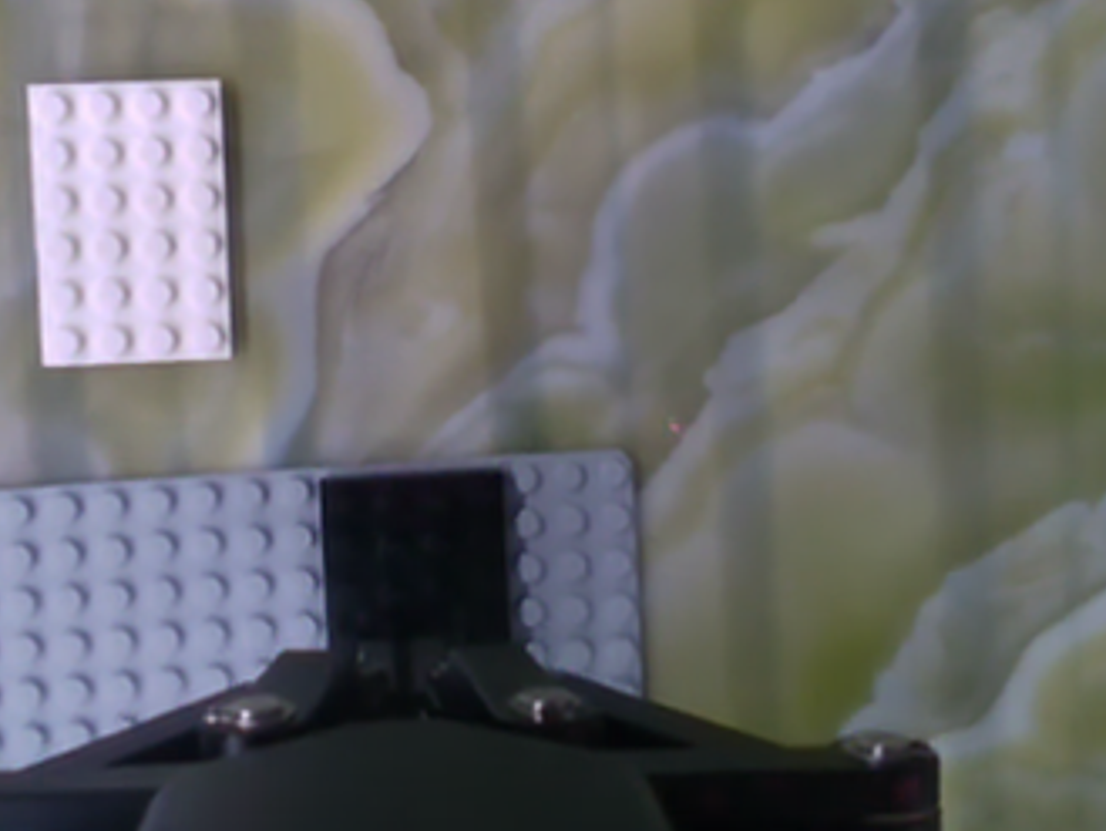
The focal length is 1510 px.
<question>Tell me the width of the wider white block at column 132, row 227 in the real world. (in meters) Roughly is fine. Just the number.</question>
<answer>0.03</answer>
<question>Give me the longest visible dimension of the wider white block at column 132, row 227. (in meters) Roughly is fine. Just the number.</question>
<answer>0.05</answer>
